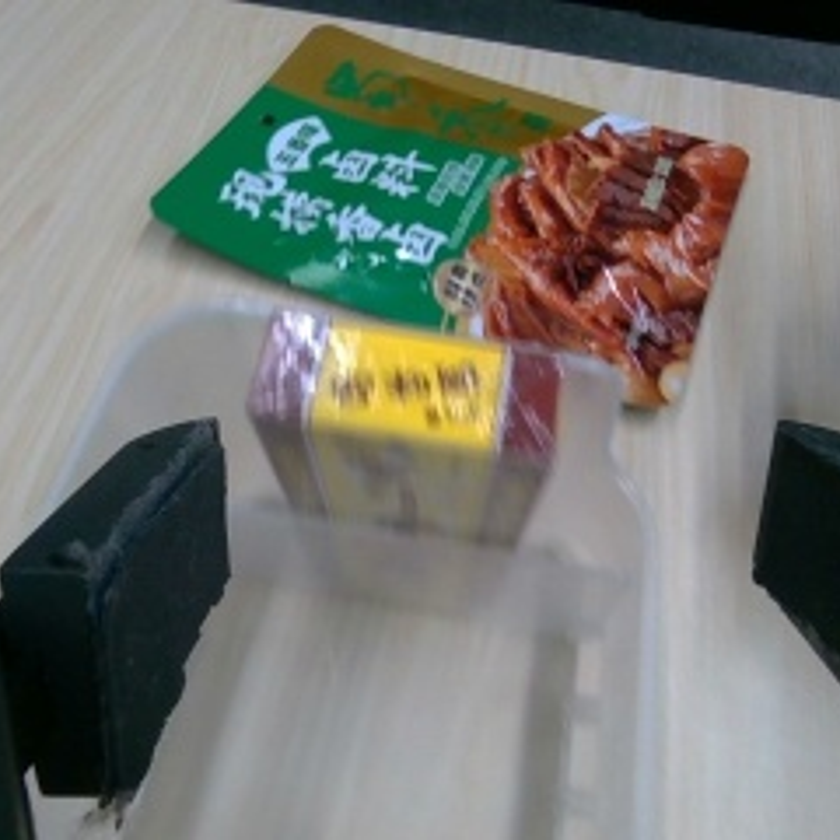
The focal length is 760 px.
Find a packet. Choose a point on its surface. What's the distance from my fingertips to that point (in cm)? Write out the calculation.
Where the fingertips would meet: at (496, 463), depth ≈ 11.2 cm
Packet: at (470, 208), depth ≈ 32.5 cm
Ahead = object depth - fingertip depth = 32.5 - 11.2 = 21.3 cm
Right of the fingertips ≈ 1.0 cm
Down from the fingertips ≈ -9.7 cm
Distance = √(ahead² + right² + down²) = √(21.3² + 1.0² + (-9.7)²) = 23.4 cm
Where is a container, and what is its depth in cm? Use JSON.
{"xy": [414, 705], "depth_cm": 23.2}
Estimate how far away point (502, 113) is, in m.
0.366
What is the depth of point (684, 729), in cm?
23.2
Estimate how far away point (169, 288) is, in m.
0.312
